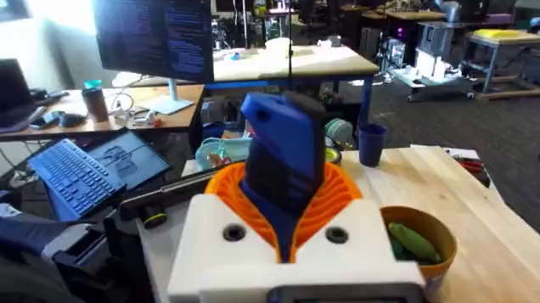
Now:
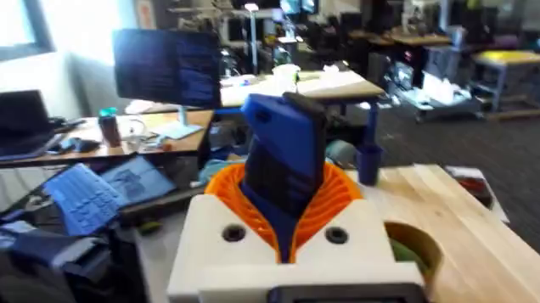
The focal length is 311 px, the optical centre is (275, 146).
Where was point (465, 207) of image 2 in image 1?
[470, 190]
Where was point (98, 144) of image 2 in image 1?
[84, 119]
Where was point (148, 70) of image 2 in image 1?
[135, 39]
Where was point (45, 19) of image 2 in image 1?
out of view
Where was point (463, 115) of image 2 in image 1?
[454, 95]
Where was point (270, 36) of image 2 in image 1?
[260, 6]
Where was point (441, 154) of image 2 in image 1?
[432, 132]
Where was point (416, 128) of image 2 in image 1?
[408, 106]
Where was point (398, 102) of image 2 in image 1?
[390, 79]
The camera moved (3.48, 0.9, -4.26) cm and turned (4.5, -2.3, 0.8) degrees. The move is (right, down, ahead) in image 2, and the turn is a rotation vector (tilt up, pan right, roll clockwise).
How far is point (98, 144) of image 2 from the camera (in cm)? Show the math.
In image 1: (84, 119)
Lens distortion: small
With the camera's turn undone = (84, 119) rotated by (-4.5, 2.3, -0.8) degrees = (101, 146)
Disparity in x = 101 - 98 = 3 px, too small to triangulate
Depth ≈ 167.1 cm
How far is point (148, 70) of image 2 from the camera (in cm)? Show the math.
In image 1: (135, 39)
Lens distortion: small
With the camera's turn undone = (135, 39) rotated by (-4.5, 2.3, -0.8) degrees = (152, 69)
Disparity in x = 152 - 148 = 4 px, too small to triangulate
Depth ≈ 162.7 cm
